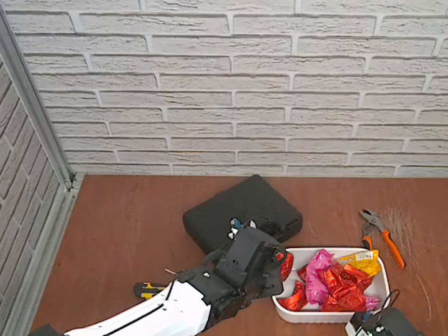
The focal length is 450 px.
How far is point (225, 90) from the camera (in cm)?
107.2
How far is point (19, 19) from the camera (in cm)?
93.3
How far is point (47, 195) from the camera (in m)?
1.182
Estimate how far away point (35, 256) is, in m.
1.116
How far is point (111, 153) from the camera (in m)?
1.213
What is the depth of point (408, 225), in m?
1.138
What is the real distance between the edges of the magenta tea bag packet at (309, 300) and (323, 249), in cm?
11.4
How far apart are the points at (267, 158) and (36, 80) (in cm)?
58.7
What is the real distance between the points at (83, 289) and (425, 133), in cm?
91.7
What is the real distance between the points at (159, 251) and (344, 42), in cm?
62.9
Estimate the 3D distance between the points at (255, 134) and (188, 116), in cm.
17.6
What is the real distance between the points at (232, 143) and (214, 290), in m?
0.643
